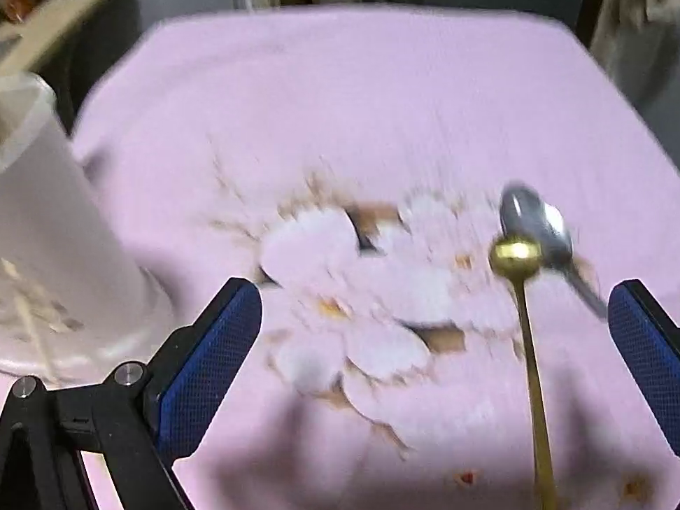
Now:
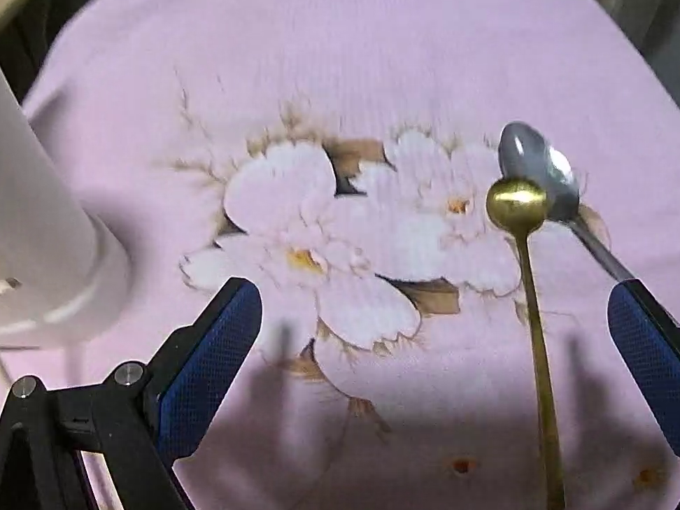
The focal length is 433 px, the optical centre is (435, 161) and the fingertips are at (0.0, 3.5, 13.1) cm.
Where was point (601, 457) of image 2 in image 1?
[591, 471]
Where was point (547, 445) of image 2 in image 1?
[542, 460]
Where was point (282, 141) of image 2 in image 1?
[309, 205]
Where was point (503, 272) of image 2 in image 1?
[503, 315]
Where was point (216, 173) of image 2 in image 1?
[251, 233]
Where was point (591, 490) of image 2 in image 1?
[582, 498]
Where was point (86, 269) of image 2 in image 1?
[136, 314]
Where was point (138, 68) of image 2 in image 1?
[173, 133]
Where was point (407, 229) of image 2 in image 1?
[420, 280]
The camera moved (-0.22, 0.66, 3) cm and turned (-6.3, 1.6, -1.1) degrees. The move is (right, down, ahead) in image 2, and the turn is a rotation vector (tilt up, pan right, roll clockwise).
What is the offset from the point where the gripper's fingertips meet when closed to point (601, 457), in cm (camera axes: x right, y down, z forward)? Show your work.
In image 1: (591, 471)
Lens distortion: too large to triangulate
Depth by eye ≈ 12.0 cm
Right of the camera ≈ 6.0 cm
Down from the camera ≈ 10.7 cm
From the fingertips = (right, down, depth) − fingertips = (6.0, 10.7, 12.0) − (0.0, 3.5, 13.1) = (6.0, 7.2, -1.1) cm
Would closing now pinch that exact spot? no
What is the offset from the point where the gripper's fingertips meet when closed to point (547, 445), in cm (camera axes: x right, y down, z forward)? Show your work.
In image 1: (542, 460)
Lens distortion: too large to triangulate
Depth by eye ≈ 12.2 cm
Right of the camera ≈ 3.9 cm
Down from the camera ≈ 9.8 cm
From the fingertips = (right, down, depth) − fingertips = (3.9, 9.8, 12.2) − (0.0, 3.5, 13.1) = (3.9, 6.3, -0.9) cm
Would closing now pinch that exact spot? no
